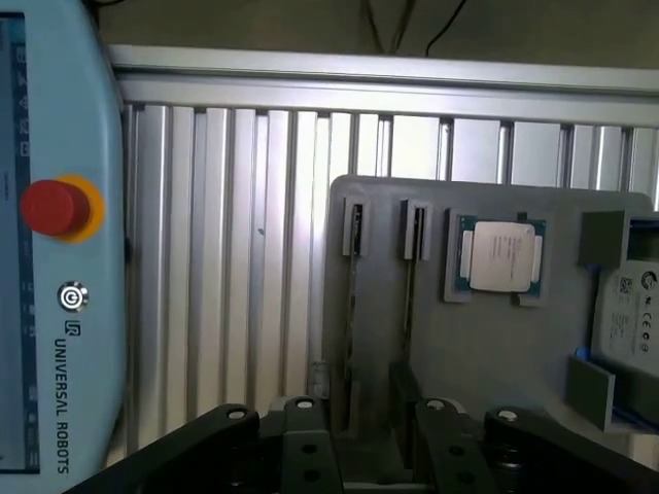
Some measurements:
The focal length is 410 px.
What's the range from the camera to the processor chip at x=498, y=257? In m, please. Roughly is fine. 0.24
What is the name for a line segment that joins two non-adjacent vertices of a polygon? It is called a diagonal.
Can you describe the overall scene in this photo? A robot's wrist camera looks down at a ridged metal work surface, with dark gripper fingers at the bottom edge. A gray fixture on the right holds computer parts, including a processor and a silver boxy component with a printed label. On the left is part of a light blue Universal Robots control pendant with a red button.
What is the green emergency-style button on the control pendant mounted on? The button is actually red, and it is mounted on a yellow-orange base.
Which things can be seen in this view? A blue control pendant, a ridged metal surface, a gray fixture, a processor, thin upright boards in slots, a labeled silver component and dark gripper fingers.
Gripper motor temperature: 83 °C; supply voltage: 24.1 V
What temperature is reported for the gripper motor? 83 °C
